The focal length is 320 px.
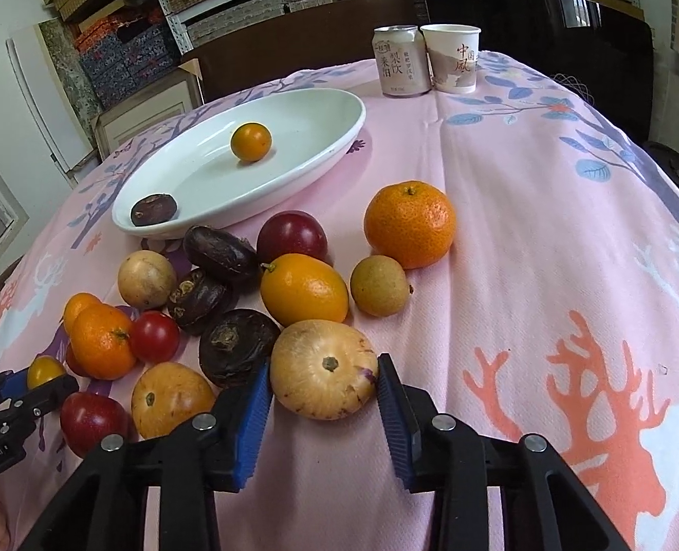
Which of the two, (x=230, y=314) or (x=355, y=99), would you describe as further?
(x=355, y=99)

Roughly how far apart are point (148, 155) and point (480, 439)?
0.539m

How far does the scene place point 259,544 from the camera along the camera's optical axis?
8.7cm

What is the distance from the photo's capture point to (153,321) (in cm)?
14.8

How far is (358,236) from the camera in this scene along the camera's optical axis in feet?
0.627

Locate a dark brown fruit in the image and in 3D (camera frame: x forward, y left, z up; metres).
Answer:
[236, 346], at (0.130, 0.045, -0.031)

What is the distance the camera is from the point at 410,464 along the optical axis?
6.6 centimetres

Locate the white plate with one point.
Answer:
(334, 138)

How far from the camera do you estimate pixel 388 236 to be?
5.83 inches

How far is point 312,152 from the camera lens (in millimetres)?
264

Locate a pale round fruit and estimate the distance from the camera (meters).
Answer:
[325,369], 0.106 meters

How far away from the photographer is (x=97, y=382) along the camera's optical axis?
15.7 cm

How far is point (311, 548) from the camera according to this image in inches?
3.30

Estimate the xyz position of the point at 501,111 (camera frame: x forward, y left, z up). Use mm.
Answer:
(257, -164, 165)

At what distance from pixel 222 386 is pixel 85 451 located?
0.088 m

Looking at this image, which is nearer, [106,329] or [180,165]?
[106,329]

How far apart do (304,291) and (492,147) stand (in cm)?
19.3

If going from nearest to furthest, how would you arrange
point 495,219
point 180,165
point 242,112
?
point 495,219, point 180,165, point 242,112

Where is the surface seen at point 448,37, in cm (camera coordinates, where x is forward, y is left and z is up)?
(26.2, -12.4, 26.4)

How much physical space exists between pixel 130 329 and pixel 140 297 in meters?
0.029

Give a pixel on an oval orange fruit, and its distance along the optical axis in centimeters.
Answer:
[304,287], 13.1 centimeters
